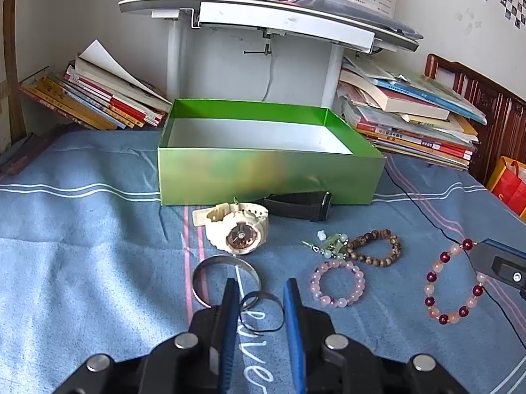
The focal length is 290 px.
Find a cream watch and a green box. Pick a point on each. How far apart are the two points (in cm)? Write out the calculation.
Cream watch: at (236, 227), depth ≈ 25.7 cm
Green box: at (221, 151), depth ≈ 29.1 cm
Difference in the image plane ≈ 7.8 cm
Depth difference = 29.1 − 25.7 = 3.4 cm
Distance = √(difference in the image plane² + depth difference²) = √(7.8² + 3.4²) = 8.5 cm
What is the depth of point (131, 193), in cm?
33.4
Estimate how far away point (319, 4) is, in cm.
35.3
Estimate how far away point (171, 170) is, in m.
0.294
